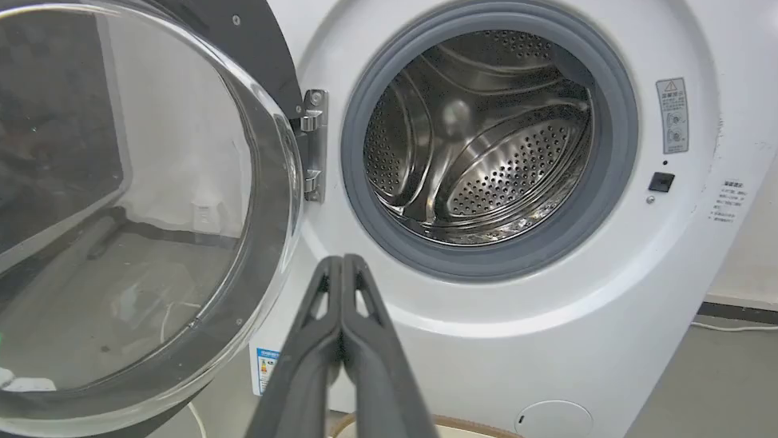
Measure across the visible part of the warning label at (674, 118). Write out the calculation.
Real span ≈ 7.9 cm
Edge pixels: (670, 79), (678, 152)
Span in the image = sqrt((678 - 670)^2 + (152 - 79)^2) = 73 px
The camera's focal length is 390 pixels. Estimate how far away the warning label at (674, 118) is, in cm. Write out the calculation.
Distance = focal length * real span / span in the image = 390 * 7.9 / 73 = 42.2 cm
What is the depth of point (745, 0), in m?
0.332
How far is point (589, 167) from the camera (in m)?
0.464
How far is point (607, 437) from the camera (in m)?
0.597
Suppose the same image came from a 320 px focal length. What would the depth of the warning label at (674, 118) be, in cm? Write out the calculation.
Distance = focal length * real span / span in the image = 320 * 7.9 / 73 = 34.6 cm
